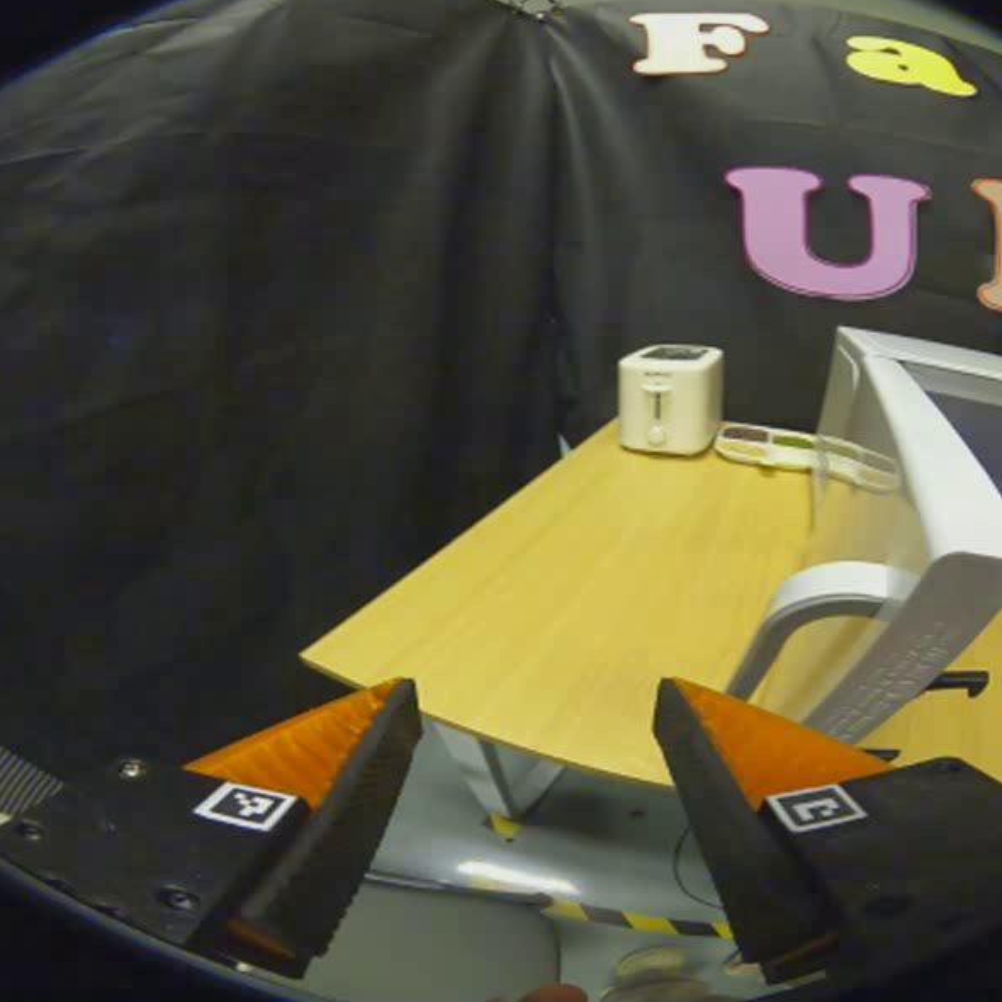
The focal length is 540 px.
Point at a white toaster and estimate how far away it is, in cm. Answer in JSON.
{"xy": [669, 398], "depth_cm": 69.6}
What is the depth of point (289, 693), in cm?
67.0
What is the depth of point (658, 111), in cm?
68.7
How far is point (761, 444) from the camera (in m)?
0.761
